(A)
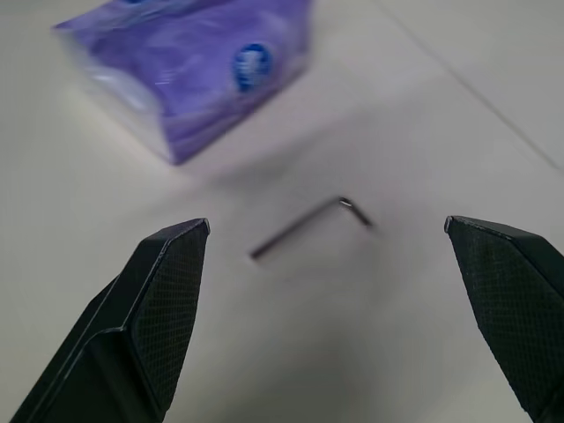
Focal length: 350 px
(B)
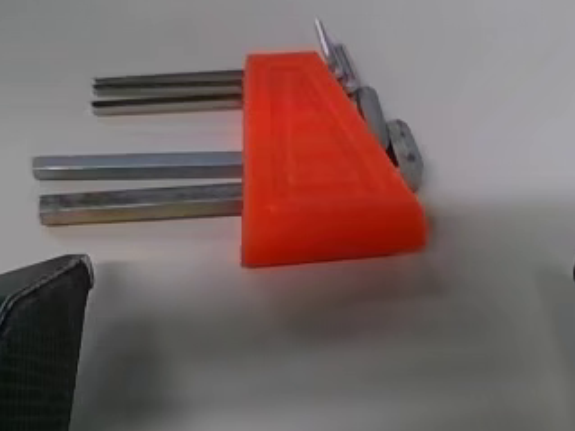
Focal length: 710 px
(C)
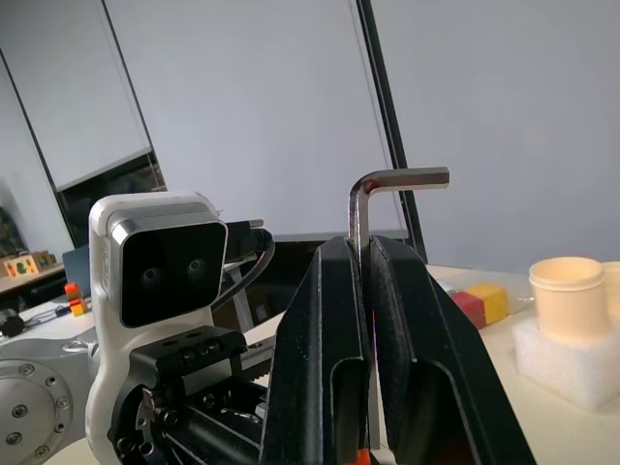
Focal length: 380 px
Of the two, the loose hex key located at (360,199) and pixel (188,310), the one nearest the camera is the loose hex key located at (360,199).
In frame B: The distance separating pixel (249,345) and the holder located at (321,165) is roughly 3 cm.
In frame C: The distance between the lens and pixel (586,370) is 31 cm.
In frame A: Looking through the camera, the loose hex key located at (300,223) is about 19 cm away.
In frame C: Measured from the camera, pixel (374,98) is 95 cm away.
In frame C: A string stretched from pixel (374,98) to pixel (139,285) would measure 91 cm.
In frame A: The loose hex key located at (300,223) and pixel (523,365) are 13 cm apart.
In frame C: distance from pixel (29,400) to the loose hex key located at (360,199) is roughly 18 cm
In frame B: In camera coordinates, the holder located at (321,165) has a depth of 11 cm.
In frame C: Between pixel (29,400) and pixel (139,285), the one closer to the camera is pixel (139,285).
